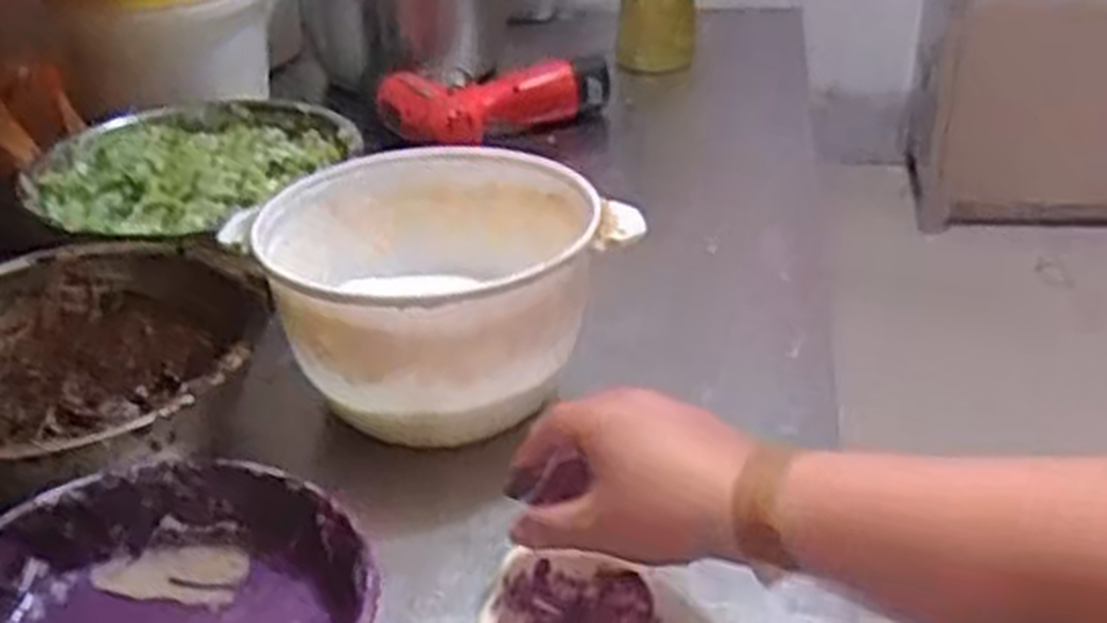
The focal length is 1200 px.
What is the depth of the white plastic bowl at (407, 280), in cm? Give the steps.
Edges: (220, 232), (646, 232)
Real size ≈ 23.9 cm
Size in pixels = 646 − 220 = 426 px
Depth = focal length × real size / size in pixels = 1200 × 23.9 / 426 = 67.3 cm
